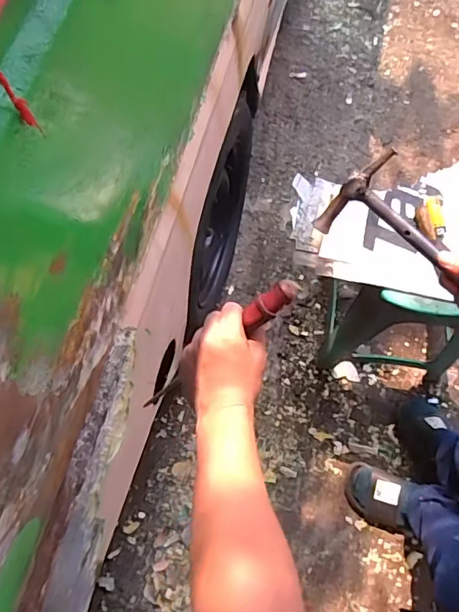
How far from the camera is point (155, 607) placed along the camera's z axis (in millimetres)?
1177

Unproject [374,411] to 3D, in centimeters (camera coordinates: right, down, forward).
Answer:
(37.6, 27.2, 129.4)

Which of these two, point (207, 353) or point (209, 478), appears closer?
point (209, 478)

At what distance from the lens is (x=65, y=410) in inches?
18.29

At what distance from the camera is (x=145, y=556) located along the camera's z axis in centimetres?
121.1

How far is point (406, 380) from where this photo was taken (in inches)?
52.00

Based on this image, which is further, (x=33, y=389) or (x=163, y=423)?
(x=163, y=423)

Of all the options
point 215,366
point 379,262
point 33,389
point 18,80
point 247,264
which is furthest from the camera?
point 247,264

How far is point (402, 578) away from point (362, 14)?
5.460 ft

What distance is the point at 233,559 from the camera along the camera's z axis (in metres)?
0.341

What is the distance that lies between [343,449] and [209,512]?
0.933 m

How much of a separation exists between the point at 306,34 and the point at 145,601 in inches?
65.36

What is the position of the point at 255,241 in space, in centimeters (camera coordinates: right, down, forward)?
(7.9, -18.2, 144.2)

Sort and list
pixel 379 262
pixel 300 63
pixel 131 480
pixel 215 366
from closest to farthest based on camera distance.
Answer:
1. pixel 215 366
2. pixel 379 262
3. pixel 131 480
4. pixel 300 63

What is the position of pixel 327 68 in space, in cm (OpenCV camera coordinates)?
(31.4, -75.1, 158.9)

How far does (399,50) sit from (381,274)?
104.5 centimetres

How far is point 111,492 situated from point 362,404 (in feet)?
2.135

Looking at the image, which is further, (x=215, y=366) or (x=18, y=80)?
(x=215, y=366)

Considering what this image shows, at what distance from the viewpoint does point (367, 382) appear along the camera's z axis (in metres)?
1.325

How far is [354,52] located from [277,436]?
1.215m

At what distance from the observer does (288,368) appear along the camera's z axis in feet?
4.379

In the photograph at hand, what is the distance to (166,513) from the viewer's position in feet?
4.033

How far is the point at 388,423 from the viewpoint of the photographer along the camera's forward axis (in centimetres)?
128.0
